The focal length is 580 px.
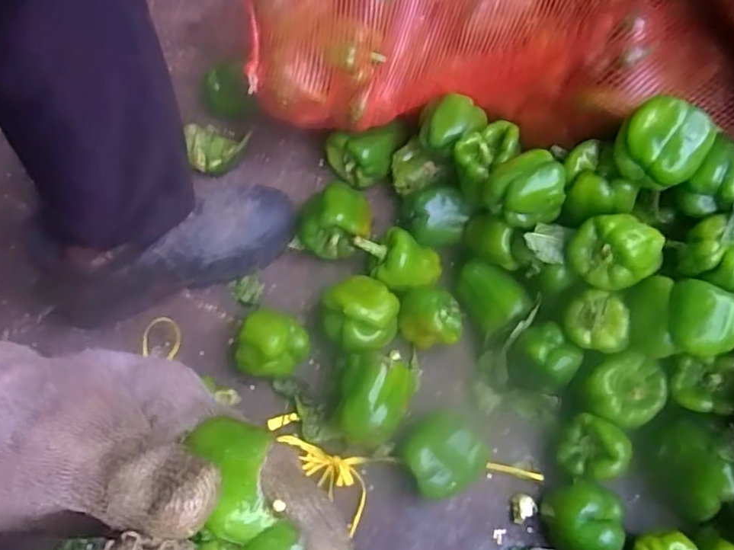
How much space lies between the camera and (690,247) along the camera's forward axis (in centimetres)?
52.2

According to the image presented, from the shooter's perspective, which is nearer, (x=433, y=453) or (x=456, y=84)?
(x=433, y=453)

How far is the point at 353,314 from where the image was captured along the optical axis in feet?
1.95

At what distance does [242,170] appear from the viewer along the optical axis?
29.88 inches

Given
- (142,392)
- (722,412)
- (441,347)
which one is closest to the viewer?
(142,392)

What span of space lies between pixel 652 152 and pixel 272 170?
45.7cm

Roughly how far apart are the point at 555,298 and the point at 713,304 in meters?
0.16

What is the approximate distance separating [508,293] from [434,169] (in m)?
0.19

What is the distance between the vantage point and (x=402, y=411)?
0.58 metres

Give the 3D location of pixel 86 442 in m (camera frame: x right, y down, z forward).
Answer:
(-0.087, 0.052, 0.184)

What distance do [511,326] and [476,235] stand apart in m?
0.11

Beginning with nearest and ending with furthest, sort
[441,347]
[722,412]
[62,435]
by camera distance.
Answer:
[62,435] → [722,412] → [441,347]

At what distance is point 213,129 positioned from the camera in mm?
791

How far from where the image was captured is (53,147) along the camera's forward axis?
47.6 centimetres

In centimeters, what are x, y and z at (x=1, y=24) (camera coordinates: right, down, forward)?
(-23.3, -16.0, 38.0)

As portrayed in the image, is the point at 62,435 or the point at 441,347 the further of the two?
the point at 441,347

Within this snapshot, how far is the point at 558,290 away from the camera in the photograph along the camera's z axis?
597mm

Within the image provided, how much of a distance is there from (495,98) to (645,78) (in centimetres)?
17.1

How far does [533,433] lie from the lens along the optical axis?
0.61 m

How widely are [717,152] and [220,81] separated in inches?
23.63

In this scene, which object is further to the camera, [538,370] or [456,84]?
[456,84]

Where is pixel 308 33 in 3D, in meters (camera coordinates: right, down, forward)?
(-0.065, -0.269, 0.649)

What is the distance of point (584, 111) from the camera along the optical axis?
0.58 metres
